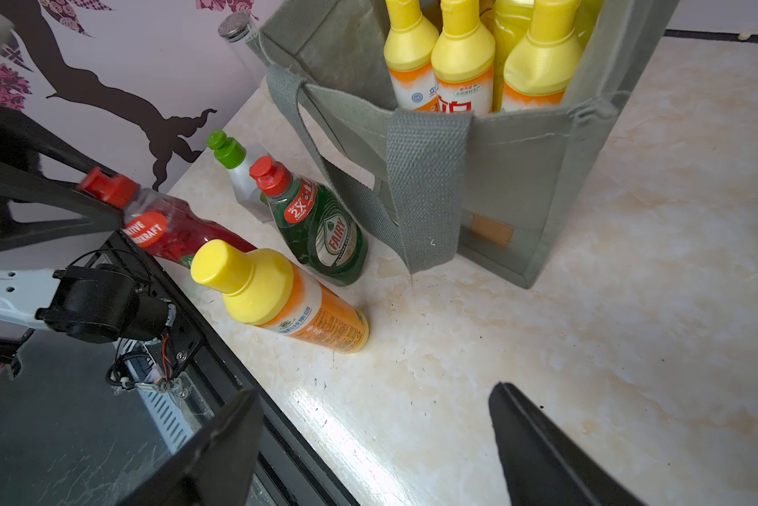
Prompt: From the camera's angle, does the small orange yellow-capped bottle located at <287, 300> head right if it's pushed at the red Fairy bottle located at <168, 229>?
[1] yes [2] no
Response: 2

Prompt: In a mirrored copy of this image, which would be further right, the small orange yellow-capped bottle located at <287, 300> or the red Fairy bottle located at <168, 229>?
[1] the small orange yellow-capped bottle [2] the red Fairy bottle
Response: 2

